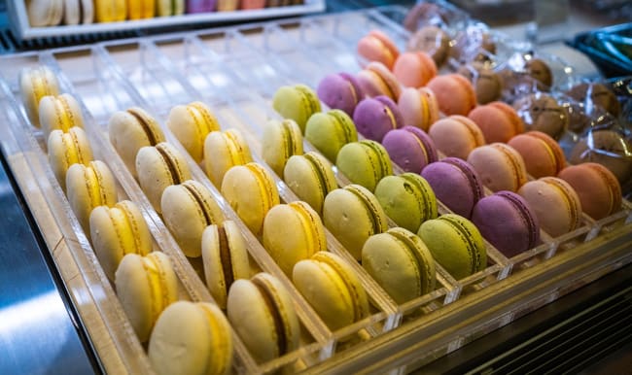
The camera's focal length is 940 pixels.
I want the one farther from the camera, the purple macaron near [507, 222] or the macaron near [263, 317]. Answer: the purple macaron
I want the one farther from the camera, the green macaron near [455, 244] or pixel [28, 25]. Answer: pixel [28, 25]
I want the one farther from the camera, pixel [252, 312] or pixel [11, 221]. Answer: pixel [11, 221]
